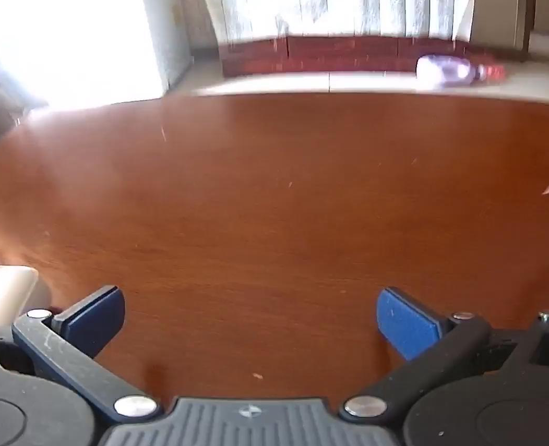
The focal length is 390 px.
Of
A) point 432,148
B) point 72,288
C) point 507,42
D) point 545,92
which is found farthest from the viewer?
point 507,42

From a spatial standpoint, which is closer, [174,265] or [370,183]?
[174,265]

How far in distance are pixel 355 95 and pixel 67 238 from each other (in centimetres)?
26.0

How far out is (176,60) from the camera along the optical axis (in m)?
1.760

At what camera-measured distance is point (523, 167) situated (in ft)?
0.723

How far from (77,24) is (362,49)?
1.286 m

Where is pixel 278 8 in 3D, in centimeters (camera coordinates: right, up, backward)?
(2.8, 92.5, -150.6)

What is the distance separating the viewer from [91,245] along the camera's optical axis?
0.658 ft

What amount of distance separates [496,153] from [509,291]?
0.129m

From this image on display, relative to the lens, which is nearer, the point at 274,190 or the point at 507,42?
the point at 274,190

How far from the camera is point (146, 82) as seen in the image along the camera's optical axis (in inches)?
62.03

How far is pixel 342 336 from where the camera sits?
0.146 m

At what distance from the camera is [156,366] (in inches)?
5.33

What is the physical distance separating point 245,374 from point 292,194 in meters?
0.120

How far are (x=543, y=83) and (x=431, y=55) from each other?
674 mm

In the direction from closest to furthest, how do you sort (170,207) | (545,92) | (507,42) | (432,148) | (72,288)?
(72,288) → (170,207) → (432,148) → (545,92) → (507,42)

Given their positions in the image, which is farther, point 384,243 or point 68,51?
point 68,51

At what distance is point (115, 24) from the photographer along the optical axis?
1392mm

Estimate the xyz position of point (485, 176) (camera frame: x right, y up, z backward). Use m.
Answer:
(0.134, 0.027, -0.220)

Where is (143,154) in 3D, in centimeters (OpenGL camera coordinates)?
(-9.6, 5.0, -27.4)

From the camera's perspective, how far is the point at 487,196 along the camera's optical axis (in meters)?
0.203

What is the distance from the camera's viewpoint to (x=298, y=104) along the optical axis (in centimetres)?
32.0

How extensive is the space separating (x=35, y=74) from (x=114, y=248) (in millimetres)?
1907
